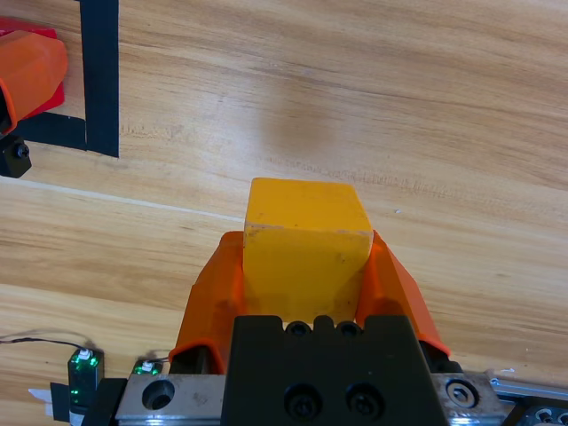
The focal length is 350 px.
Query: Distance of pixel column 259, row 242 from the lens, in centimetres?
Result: 11.3 centimetres
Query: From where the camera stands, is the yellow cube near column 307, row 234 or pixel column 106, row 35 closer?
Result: the yellow cube near column 307, row 234
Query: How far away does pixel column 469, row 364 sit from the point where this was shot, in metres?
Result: 0.306 metres
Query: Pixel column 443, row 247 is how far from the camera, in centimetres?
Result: 25.1 centimetres
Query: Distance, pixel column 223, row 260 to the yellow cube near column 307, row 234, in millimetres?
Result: 31 millimetres
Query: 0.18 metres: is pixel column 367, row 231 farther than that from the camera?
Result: no
